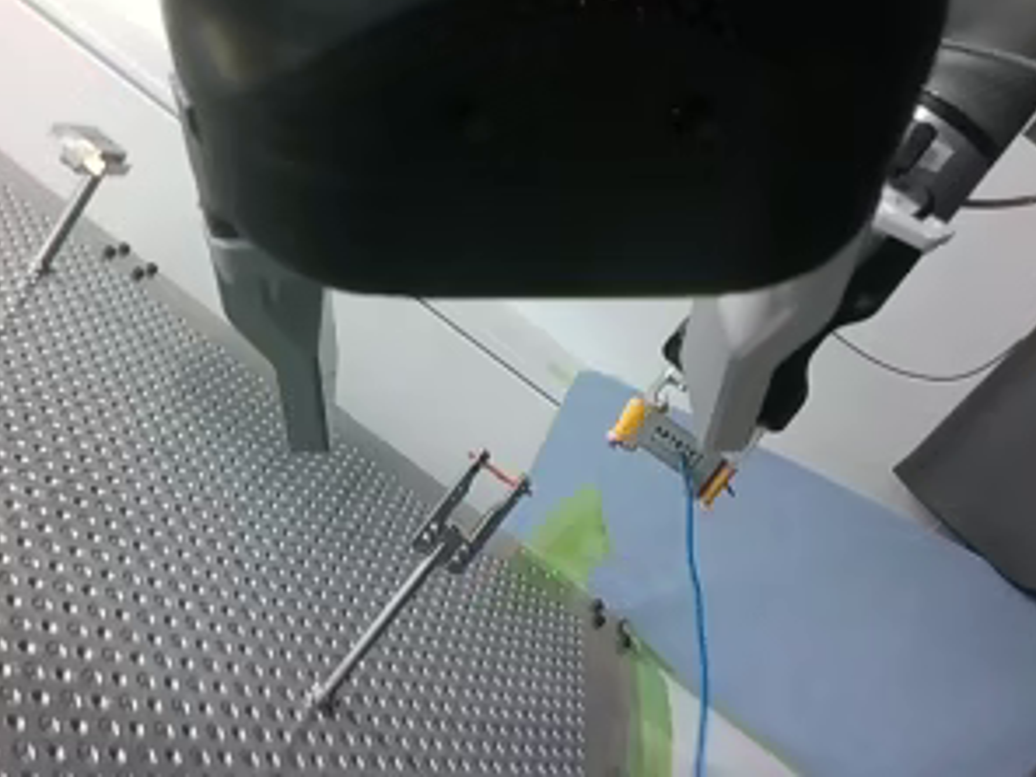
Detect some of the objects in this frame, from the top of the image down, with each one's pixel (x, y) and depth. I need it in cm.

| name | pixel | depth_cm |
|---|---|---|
| metal clamp stand | [89, 152] | 73.4 |
| metal clamp stand | [435, 540] | 54.3 |
| green tape | [572, 540] | 97.3 |
| green tape | [649, 736] | 79.7 |

